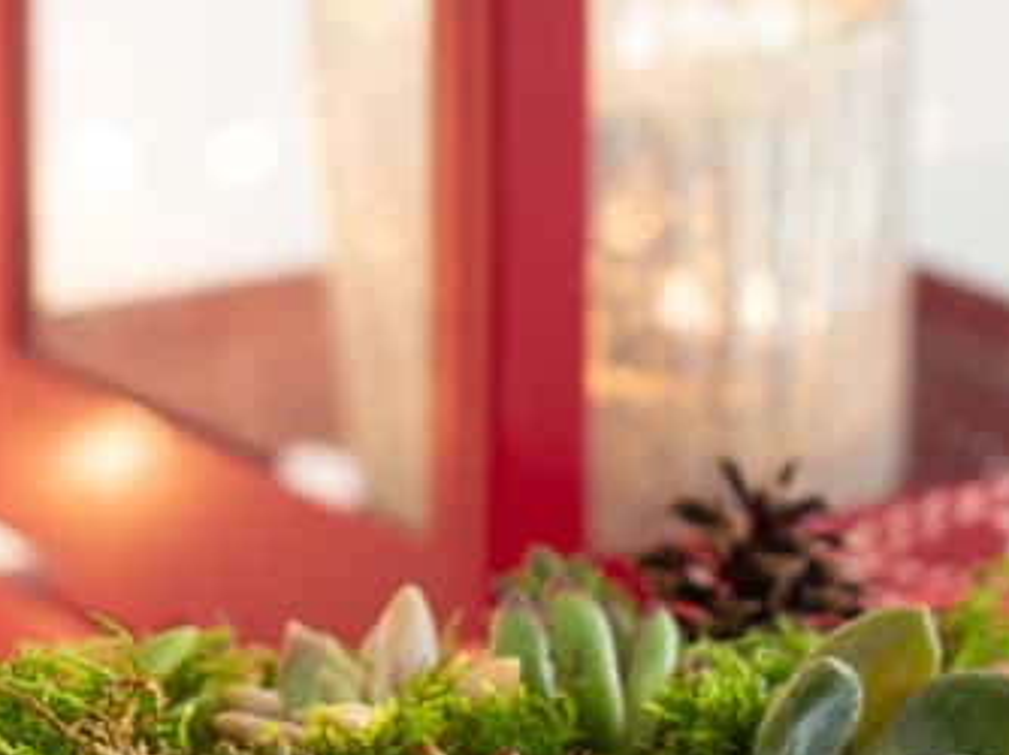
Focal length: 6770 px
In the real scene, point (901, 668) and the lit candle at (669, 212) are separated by 17.5 centimetres, point to point.
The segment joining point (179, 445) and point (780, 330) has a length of 9.6 centimetres.
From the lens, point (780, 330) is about 105.0 centimetres away.
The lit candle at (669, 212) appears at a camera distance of 102.6 centimetres.
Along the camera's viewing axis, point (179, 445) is 106.3 centimetres out.
